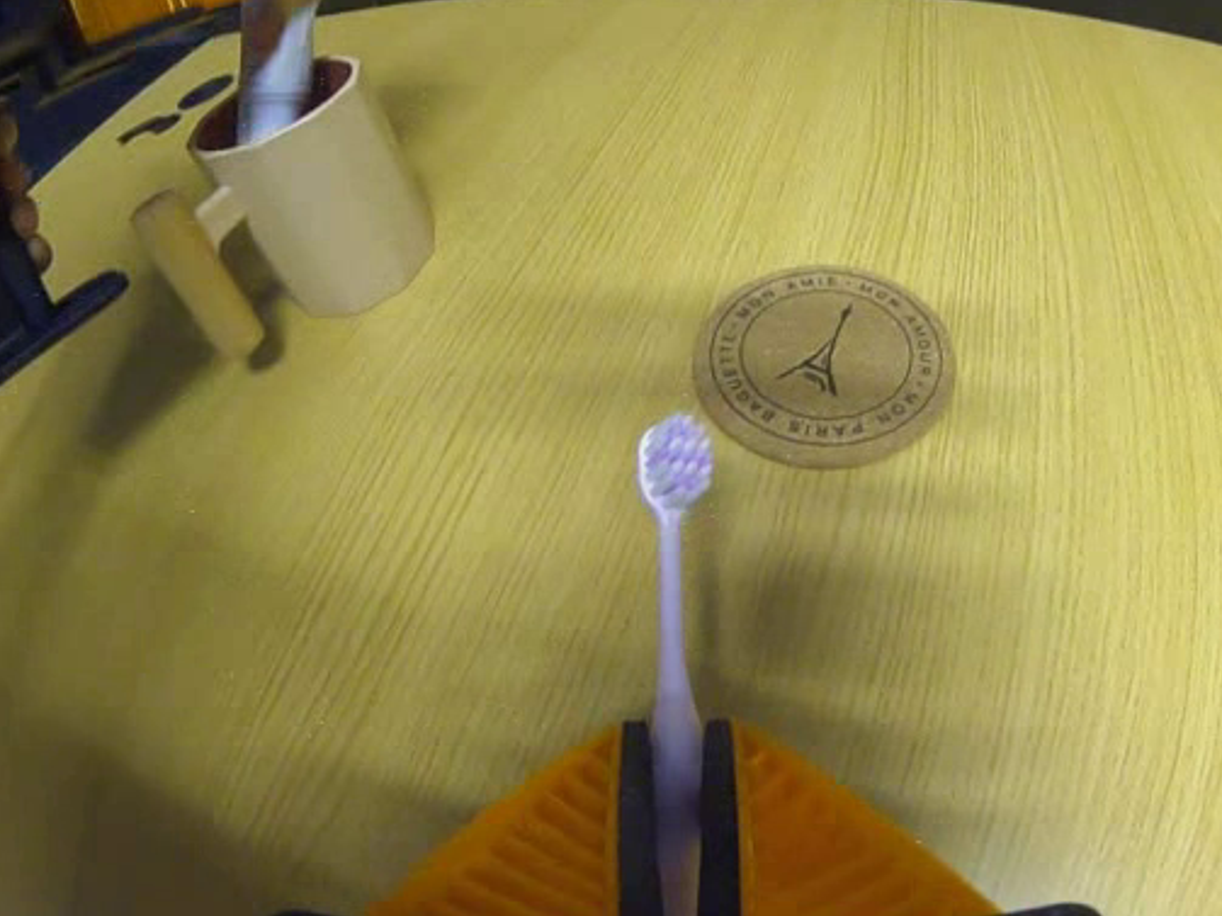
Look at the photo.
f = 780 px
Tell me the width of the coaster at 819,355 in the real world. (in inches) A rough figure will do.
About 3 in.
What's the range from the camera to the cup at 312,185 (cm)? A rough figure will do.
About 26 cm.
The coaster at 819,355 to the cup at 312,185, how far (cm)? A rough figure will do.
About 19 cm.
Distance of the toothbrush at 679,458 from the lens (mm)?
About 184 mm.
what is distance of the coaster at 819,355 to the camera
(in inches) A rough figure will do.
About 10 in.
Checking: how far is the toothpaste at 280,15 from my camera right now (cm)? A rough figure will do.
About 22 cm.
